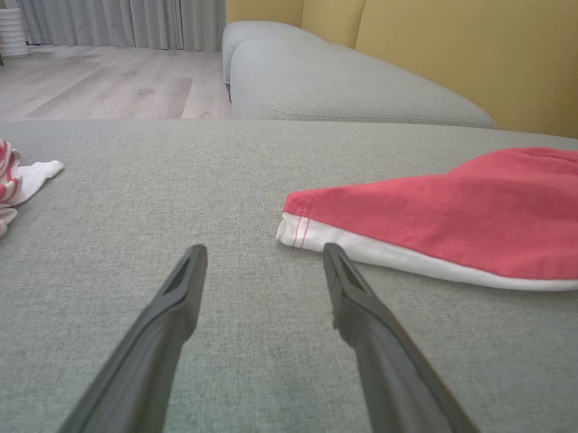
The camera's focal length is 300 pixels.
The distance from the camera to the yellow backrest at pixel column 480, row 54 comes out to 0.812 metres.
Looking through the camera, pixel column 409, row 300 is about 0.168 metres away.
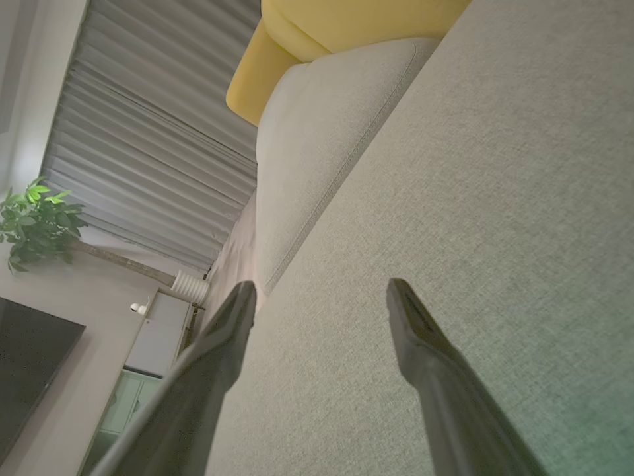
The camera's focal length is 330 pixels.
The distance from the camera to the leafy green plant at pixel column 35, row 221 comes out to 3.005 metres.
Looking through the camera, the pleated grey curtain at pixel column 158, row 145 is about 3.516 metres away.
